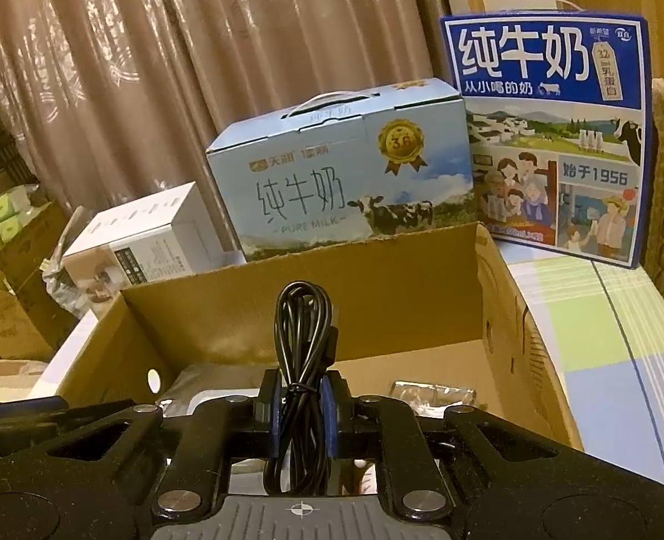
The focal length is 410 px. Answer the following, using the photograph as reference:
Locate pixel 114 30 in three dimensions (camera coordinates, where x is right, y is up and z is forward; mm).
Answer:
(-749, 860, 1153)

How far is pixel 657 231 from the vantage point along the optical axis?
445mm

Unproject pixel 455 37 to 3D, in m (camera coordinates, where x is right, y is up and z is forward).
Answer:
(0.136, 0.249, 0.387)

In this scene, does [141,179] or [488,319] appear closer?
[488,319]

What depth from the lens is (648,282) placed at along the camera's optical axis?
0.371 m

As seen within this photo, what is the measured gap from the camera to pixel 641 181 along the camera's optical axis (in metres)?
0.336

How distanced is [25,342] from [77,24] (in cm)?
115.8

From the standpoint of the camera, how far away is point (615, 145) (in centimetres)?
33.8

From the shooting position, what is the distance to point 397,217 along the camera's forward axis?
1.474 ft

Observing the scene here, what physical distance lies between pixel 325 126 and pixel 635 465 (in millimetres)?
409

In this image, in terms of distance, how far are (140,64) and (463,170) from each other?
1.312m

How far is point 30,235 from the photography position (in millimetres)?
1005

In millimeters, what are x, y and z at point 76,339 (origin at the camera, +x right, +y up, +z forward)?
(-383, -104, 539)

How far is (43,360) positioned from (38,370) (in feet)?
0.234

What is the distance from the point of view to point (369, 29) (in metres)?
1.121

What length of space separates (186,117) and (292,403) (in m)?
1.397

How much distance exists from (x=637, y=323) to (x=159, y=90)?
4.952 feet

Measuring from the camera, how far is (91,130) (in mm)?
1368

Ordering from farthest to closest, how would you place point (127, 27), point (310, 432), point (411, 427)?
point (127, 27) → point (310, 432) → point (411, 427)

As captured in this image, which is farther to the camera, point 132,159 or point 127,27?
point 132,159

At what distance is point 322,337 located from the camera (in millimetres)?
146

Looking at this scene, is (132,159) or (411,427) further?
(132,159)

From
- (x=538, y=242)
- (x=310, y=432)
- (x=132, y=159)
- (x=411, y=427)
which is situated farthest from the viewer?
(x=132, y=159)
